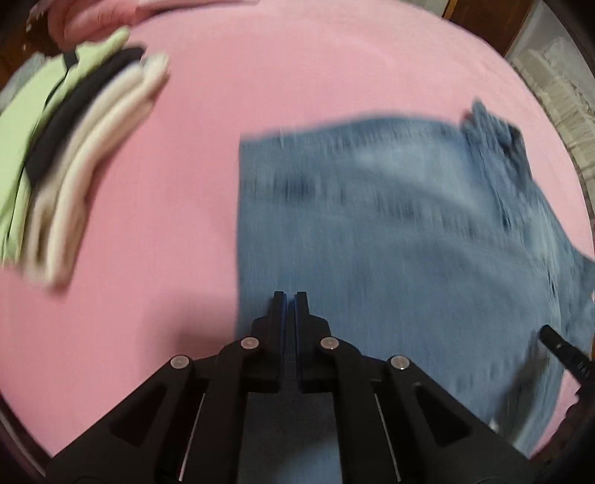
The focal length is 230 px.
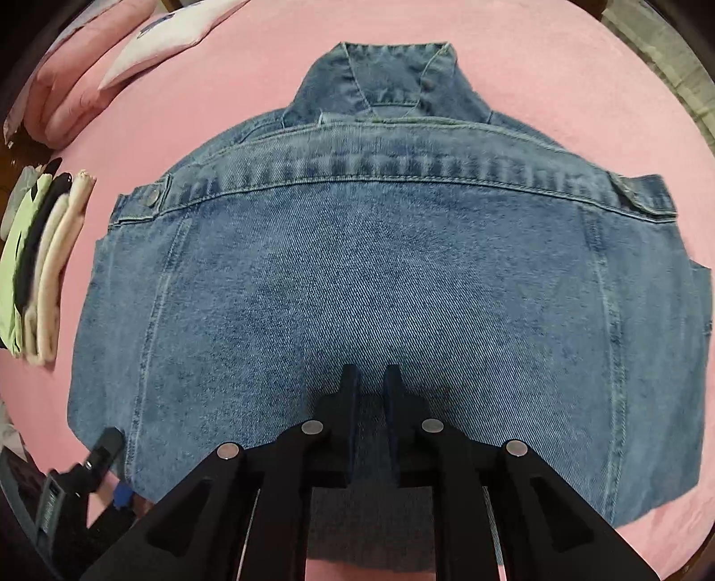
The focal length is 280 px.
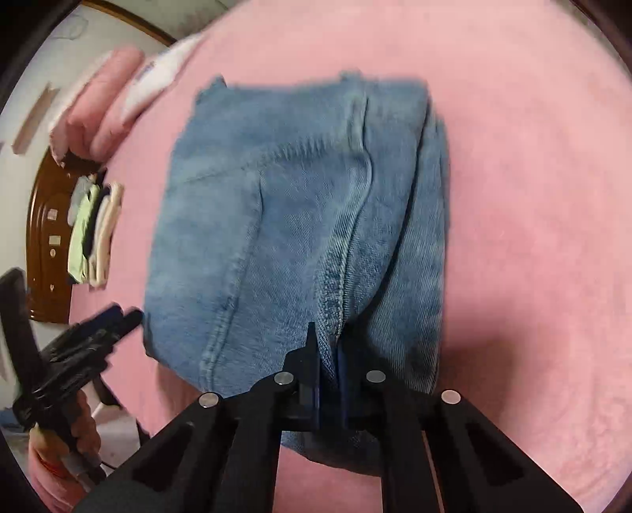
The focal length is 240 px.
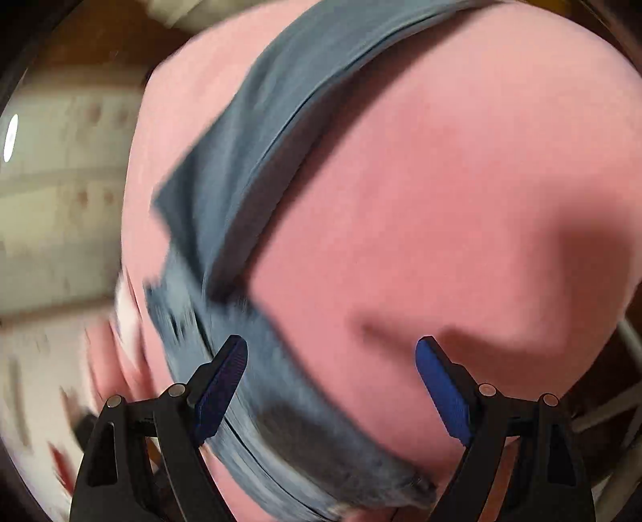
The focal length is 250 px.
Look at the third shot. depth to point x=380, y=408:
68 millimetres.
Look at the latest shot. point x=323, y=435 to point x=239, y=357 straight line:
107 millimetres.
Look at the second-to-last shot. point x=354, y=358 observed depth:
93 millimetres.
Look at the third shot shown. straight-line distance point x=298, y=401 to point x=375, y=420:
27 millimetres.
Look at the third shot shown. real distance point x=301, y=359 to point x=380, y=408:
39 millimetres.
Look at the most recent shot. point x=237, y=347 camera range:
99 millimetres.
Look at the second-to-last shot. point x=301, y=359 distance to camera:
94 millimetres.
